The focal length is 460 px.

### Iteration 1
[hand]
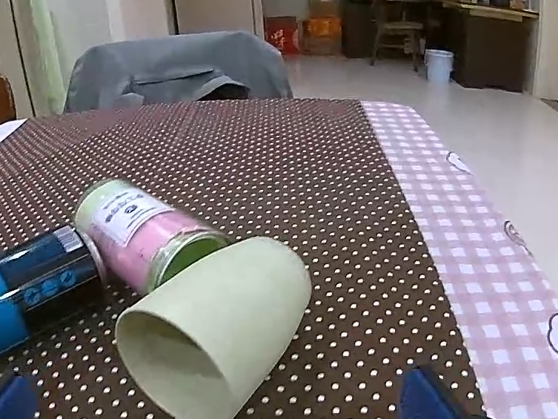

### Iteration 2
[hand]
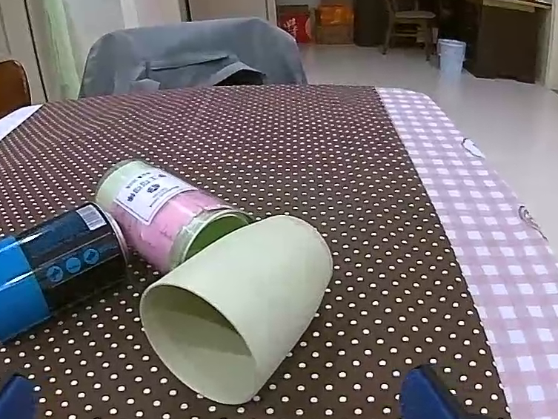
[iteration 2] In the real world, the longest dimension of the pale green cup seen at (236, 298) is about 12.0 cm.
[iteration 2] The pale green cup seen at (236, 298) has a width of 7.2 cm.
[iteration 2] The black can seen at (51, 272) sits 28.8 cm from the camera.
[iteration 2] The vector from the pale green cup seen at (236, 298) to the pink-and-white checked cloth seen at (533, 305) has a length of 23.0 cm.
